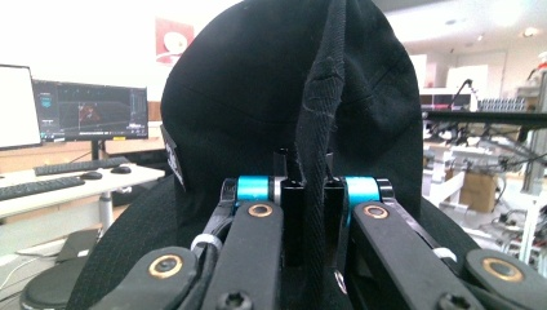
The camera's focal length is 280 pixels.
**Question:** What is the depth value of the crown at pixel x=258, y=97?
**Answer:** Approximately 134 millimeters.

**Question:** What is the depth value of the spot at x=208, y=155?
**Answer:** Approximately 141 millimeters.

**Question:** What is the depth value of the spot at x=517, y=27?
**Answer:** Approximately 4213 millimeters.

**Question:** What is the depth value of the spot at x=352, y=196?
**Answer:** Approximately 85 millimeters.

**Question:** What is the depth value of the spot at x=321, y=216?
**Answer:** Approximately 84 millimeters.

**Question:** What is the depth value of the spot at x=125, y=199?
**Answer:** Approximately 2392 millimeters.

